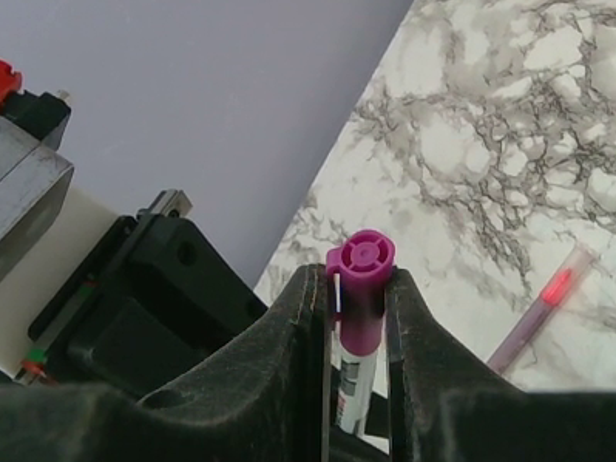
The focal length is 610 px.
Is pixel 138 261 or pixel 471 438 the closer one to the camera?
pixel 471 438

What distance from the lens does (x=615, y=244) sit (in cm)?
34.5

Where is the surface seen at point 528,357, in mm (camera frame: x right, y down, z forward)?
(139, 80, 370)

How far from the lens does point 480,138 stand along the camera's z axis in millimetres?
486

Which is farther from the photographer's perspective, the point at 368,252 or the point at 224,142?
the point at 224,142

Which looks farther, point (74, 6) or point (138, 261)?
point (74, 6)

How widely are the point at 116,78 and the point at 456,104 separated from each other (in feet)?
1.171

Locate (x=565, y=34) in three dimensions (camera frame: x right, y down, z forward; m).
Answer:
(0.200, -0.153, 0.445)

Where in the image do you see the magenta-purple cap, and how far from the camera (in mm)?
(358, 278), 131 mm

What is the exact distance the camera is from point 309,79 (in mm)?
719

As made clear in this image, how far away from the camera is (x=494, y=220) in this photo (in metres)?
0.439

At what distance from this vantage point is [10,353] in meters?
0.182

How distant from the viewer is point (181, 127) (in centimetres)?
69.2

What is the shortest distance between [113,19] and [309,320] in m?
0.605

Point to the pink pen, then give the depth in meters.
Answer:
(539,311), 0.366 meters

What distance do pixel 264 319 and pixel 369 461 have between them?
0.388 ft

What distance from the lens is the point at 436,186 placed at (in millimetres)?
514

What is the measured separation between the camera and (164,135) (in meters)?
0.690

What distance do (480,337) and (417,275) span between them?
9.6 cm
